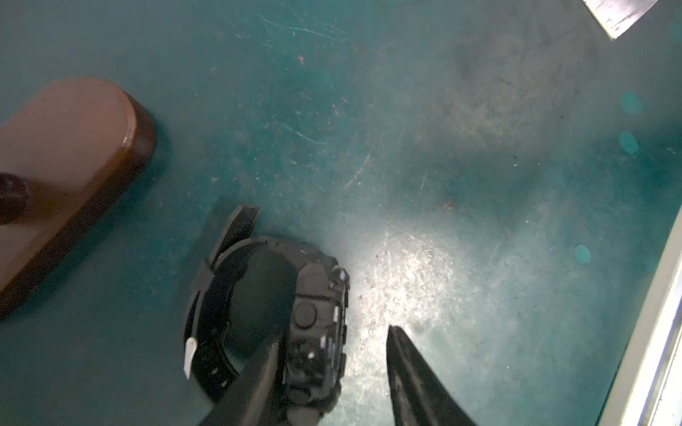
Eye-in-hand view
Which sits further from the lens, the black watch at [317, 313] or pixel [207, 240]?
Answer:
pixel [207, 240]
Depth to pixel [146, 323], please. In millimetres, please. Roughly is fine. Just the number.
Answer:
114
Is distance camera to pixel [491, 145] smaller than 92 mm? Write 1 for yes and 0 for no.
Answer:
0
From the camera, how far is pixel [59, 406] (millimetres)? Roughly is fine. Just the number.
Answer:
106
